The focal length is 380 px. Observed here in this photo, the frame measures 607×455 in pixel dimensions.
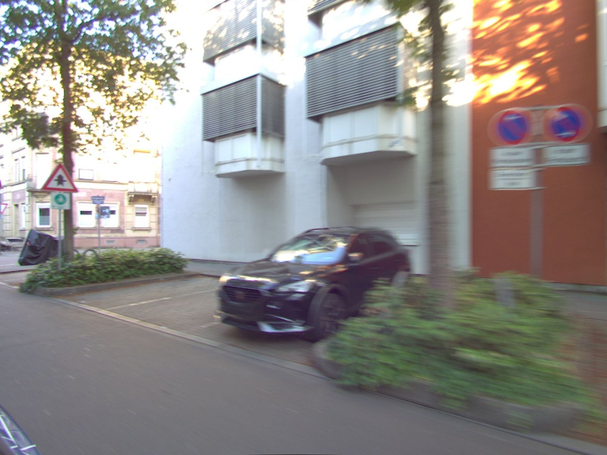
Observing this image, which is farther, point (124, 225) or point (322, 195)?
point (124, 225)

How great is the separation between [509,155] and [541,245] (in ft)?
12.0

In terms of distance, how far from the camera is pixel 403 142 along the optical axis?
923cm

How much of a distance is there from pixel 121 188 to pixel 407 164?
26.3m

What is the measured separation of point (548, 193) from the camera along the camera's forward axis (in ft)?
28.1

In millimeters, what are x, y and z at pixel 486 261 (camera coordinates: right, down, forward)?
(4471, 799, 9342)

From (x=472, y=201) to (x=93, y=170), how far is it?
2847 cm

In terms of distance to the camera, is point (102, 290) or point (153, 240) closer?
point (102, 290)

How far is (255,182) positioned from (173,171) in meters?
5.16

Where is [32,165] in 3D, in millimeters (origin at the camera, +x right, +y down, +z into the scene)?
(-20097, -4473, 27659)

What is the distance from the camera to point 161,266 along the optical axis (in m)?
11.4

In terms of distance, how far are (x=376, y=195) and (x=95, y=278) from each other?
999 cm

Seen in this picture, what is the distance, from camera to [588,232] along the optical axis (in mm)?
8146

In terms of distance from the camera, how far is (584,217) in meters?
8.19

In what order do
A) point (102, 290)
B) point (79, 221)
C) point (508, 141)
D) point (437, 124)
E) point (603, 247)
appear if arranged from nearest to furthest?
point (437, 124), point (508, 141), point (603, 247), point (102, 290), point (79, 221)

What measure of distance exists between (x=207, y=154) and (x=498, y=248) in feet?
36.7

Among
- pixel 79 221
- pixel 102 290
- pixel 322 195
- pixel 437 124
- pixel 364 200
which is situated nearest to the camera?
pixel 437 124

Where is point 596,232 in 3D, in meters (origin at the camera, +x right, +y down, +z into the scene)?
(6.16, 0.11, 8.07)

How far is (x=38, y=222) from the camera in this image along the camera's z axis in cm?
2794

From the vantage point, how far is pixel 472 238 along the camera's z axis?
9.52 metres

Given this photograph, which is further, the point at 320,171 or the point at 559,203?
the point at 320,171

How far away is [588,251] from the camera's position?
8141 millimetres

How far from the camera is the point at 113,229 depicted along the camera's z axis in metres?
29.7
